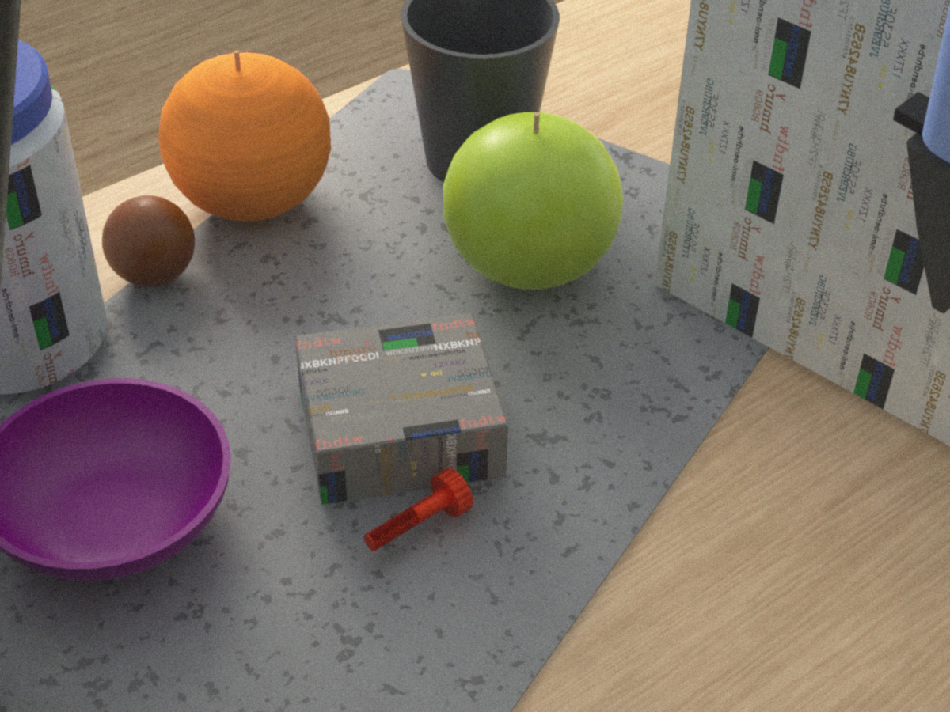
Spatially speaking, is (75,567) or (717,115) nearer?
(75,567)

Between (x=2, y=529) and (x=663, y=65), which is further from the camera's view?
(x=663, y=65)

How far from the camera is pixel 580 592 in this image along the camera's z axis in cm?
59.3

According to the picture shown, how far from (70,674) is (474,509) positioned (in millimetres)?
170

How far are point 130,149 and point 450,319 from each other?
5.340 ft

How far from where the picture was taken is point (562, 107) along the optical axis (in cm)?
83.7

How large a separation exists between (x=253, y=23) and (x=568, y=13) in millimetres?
1620

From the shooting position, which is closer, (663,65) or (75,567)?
(75,567)

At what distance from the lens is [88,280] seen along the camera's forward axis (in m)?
0.657

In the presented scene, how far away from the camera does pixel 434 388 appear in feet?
2.059

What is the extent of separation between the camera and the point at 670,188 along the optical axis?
26.95 inches

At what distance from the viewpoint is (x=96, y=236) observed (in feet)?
2.459

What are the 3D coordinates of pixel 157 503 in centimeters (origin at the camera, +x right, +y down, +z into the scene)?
(-12.9, 6.0, 61.8)

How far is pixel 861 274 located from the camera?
63.5 centimetres

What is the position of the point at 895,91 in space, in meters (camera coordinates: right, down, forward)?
(0.160, -0.100, 0.576)

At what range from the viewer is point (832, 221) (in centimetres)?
63.1

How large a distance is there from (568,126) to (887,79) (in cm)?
16.3
